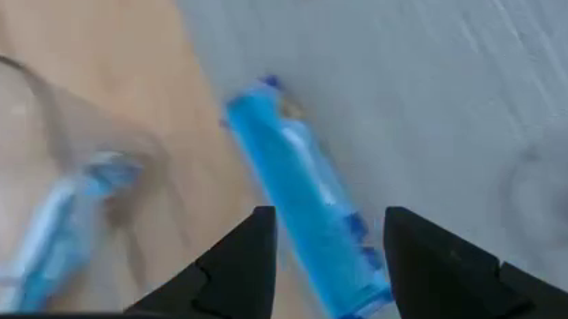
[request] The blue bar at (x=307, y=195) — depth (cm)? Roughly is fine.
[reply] 22
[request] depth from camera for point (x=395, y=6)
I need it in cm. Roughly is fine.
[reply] 24
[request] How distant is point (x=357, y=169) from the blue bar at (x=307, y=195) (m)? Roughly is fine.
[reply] 0.03
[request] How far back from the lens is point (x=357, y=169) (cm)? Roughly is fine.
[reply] 24
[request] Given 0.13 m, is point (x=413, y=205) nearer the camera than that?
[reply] No
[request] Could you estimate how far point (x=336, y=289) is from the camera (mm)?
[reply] 216
